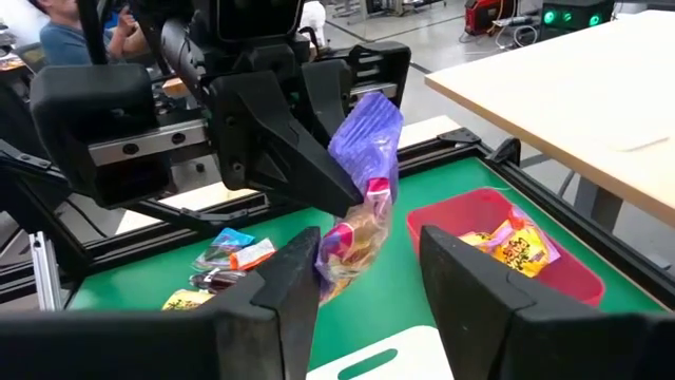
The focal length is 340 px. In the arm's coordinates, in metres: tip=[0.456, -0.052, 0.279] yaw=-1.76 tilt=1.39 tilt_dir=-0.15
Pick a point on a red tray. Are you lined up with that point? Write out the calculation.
Red tray: pixel (575, 277)
Spot straight below the gripper: (368, 248)
Gap right in the image ~ 0.185 m
Gap up in the image ~ 0.161 m, after correcting for the viewing angle (in raw pixels, the point is below the landing spot)
Image right, in the arm's axes = (cos(yaw), sin(yaw)) = (cos(-1.76), sin(-1.76)) = (-0.188, -0.982)
Image up, in the arm's axes = (-sin(yaw), cos(yaw)) = (0.982, -0.188)
Move = gap right * image right + gap up * image up = 0.185 * (-0.188, -0.982) + 0.161 * (0.982, -0.188) = (0.123, -0.212) m
Target = tip + move = (0.456, -0.052) + (0.123, -0.212) = (0.579, -0.264) m
Distance to move = sqrt(0.123**2 + (-0.212)**2) = 0.245 m
Lined up (within 0.02 m)? 0.245 >= 0.02, so no
